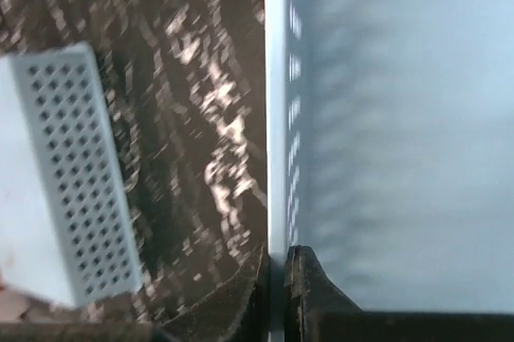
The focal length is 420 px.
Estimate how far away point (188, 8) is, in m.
0.356
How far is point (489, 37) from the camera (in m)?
0.189
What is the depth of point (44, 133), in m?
0.414
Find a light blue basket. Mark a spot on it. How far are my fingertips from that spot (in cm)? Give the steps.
Where the fingertips would meet: pixel (281, 252), depth ≈ 14.9 cm
Light blue basket: pixel (41, 159), depth ≈ 41.3 cm
Forward = object depth - fingertip depth = 41.3 - 14.9 = 26.4 cm
Right of the fingertips ≈ -25.5 cm
Down from the fingertips ≈ -6.3 cm
Straight-line distance = √(forward² + right² + down²) = √(26.4² + (-25.5)² + (-6.3)²) = 37.2 cm
